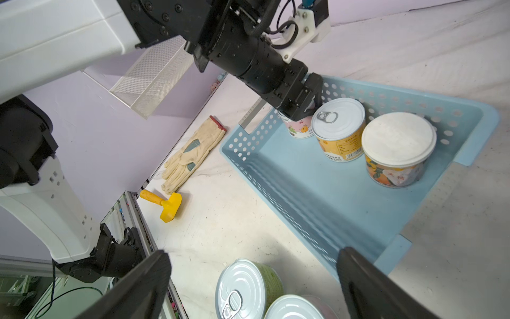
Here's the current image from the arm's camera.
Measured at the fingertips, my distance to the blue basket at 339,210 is 21.4 cm.
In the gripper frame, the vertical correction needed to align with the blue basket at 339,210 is 9.8 cm down.
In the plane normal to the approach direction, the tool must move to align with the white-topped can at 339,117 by 13.0 cm right and 1.5 cm up.
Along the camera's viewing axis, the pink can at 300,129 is 33.9 cm out.
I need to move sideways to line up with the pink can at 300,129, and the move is 8.9 cm right.
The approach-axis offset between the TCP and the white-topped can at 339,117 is 20.5 cm.
